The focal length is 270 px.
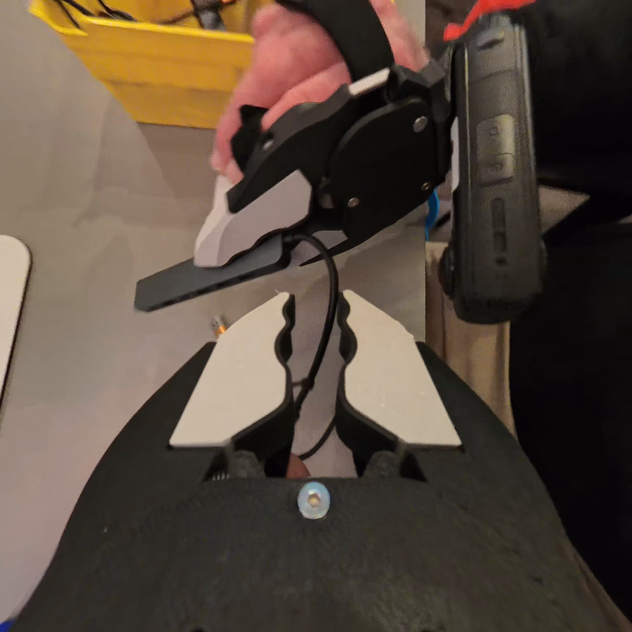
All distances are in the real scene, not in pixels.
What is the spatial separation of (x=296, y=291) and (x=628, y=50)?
0.29 metres

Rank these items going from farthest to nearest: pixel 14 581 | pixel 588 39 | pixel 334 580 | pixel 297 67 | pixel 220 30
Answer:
pixel 220 30 > pixel 14 581 > pixel 588 39 > pixel 297 67 > pixel 334 580

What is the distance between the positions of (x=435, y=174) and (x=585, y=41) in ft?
0.53

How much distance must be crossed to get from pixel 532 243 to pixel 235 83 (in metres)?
0.29

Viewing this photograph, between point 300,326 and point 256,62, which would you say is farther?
point 300,326

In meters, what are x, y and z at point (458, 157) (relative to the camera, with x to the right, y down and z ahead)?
(0.053, -0.059, 0.099)

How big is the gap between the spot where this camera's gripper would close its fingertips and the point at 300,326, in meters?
0.14

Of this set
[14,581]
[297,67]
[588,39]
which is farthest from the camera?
[14,581]

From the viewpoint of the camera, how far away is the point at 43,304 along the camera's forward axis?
10.34 inches

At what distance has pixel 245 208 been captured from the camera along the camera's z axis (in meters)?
0.13

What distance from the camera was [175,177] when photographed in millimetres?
293

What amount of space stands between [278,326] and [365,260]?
21.6cm

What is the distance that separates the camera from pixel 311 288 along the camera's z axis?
0.28 metres

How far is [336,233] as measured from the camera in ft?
0.53

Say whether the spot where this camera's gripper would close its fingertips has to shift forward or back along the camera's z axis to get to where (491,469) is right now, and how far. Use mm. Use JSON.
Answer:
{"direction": "back", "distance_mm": 86}

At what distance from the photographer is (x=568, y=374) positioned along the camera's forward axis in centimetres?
22.5

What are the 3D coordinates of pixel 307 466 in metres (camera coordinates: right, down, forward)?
(-0.008, 0.146, 0.257)

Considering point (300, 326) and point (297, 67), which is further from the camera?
point (300, 326)

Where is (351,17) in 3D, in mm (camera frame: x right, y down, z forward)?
(14, -117, 104)

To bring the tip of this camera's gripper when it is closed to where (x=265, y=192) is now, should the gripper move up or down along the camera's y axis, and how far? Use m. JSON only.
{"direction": "up", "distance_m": 0.047}

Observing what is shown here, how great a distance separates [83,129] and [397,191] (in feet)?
1.20

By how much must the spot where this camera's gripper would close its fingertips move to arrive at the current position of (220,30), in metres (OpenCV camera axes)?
(-0.100, -0.287, 0.133)

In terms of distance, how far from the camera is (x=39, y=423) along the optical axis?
246 millimetres

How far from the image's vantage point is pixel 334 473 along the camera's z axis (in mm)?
258

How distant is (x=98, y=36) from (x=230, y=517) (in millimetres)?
338

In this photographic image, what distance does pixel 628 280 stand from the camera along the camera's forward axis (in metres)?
0.21

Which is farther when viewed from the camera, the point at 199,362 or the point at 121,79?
the point at 121,79
